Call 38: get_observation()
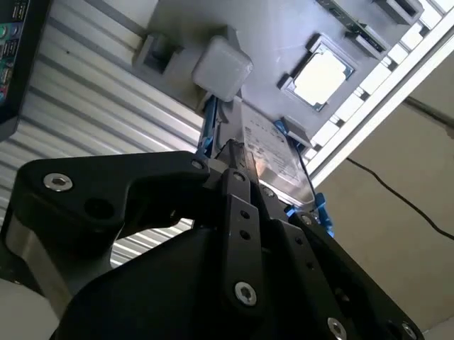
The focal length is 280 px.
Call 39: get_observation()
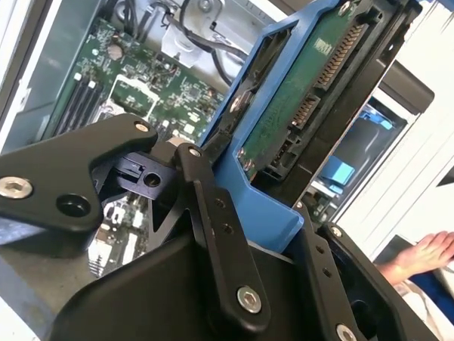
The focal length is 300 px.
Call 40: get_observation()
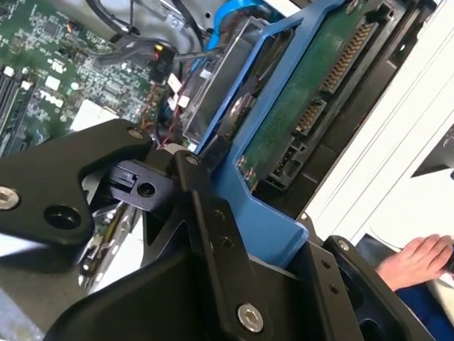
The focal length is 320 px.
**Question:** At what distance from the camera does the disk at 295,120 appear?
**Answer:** 11.8 cm

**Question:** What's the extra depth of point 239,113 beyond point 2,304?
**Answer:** 11.2 cm

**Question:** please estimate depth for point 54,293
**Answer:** 6.3 cm

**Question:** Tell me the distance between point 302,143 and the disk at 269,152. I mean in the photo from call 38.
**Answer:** 8.1 cm

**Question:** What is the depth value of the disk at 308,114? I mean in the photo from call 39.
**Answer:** 11.7 cm

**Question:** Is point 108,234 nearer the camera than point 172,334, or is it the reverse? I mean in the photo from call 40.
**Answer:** point 172,334

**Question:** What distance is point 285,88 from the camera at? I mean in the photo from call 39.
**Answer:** 13.2 cm

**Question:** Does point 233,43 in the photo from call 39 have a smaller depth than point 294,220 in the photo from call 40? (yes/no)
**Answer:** no

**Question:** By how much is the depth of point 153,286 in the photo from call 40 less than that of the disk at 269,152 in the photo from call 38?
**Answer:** 18.6 cm

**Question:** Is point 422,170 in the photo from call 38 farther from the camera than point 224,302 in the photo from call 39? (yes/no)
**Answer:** yes

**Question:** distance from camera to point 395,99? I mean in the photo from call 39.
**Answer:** 36.4 cm

